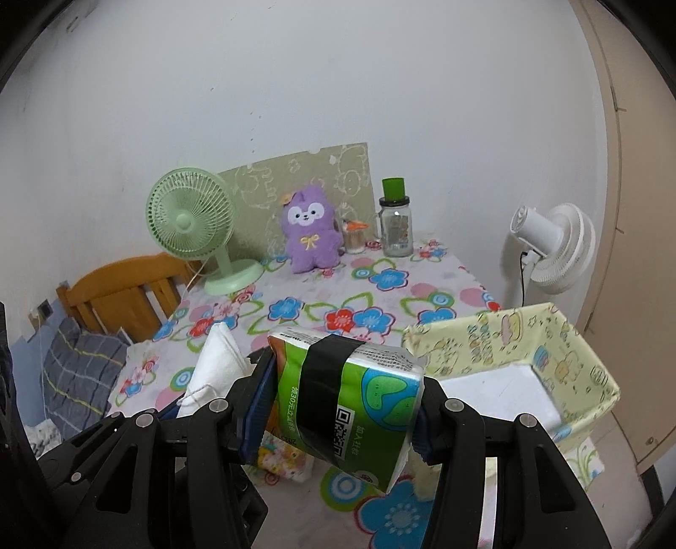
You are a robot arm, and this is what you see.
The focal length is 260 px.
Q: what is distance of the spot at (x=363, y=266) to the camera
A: 24.1 in.
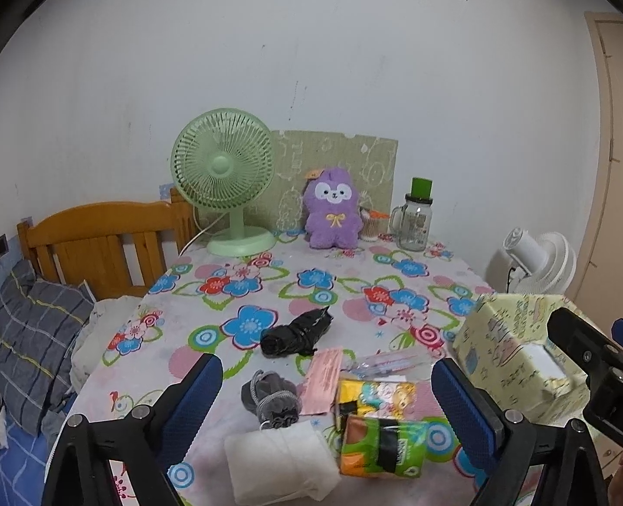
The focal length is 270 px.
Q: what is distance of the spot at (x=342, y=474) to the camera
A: 6.8 in.
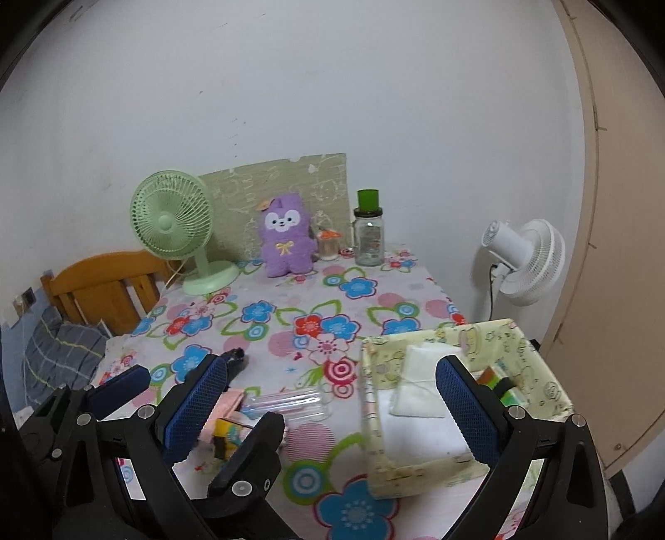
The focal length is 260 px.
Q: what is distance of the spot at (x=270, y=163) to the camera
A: 25.2 in.
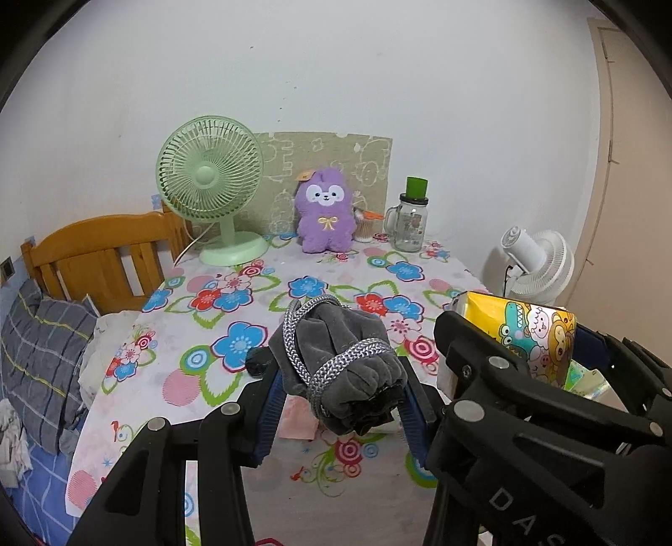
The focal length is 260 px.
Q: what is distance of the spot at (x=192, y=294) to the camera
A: 17.3 in.
